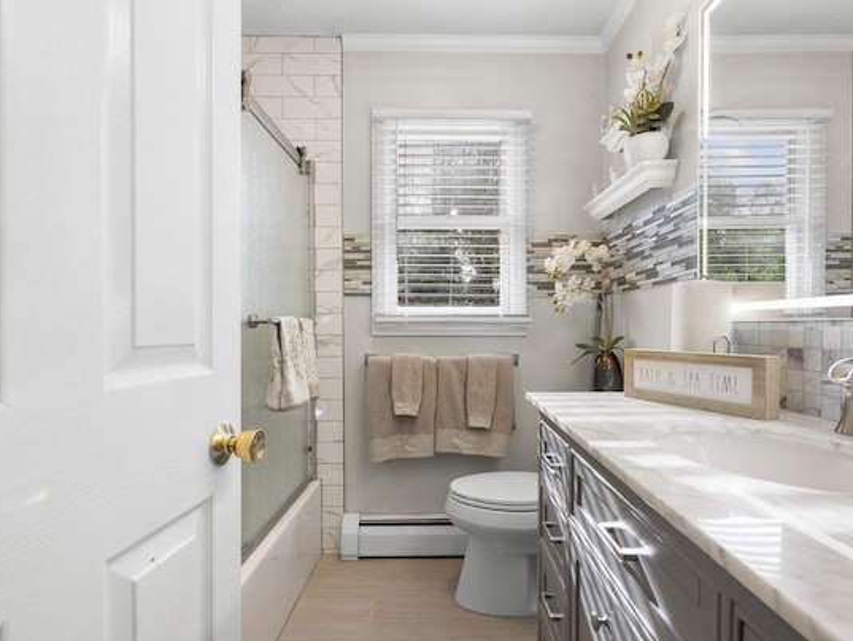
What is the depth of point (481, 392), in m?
2.541
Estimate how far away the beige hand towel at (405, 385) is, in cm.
253.5
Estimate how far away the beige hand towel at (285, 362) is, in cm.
188.8
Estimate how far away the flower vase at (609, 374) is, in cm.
235.9
